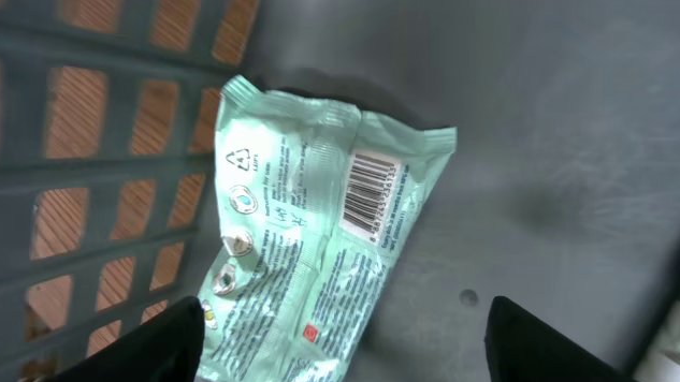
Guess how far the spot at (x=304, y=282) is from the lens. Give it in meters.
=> about 0.134 m
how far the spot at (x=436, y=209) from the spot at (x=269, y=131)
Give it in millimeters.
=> about 69 mm
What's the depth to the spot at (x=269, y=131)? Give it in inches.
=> about 4.9 in
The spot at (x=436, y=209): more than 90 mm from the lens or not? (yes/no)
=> yes
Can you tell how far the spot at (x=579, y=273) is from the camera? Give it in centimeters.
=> about 11.7 cm
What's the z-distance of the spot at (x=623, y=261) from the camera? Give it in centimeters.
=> about 11.1 cm
